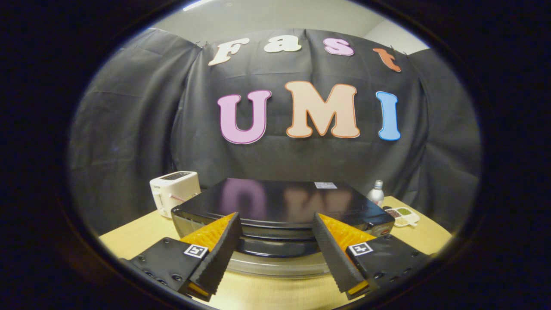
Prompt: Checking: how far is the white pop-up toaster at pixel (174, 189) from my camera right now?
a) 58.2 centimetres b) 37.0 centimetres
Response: b

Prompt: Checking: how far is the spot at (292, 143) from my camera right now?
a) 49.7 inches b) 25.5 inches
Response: b

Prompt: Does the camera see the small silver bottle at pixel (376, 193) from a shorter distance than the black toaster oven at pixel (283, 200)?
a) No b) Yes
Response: a

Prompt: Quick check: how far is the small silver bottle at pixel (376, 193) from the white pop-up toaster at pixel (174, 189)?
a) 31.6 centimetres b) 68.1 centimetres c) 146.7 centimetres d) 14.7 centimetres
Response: b

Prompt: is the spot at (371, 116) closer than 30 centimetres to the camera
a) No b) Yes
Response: a

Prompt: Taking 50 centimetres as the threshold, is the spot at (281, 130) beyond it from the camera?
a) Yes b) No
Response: a

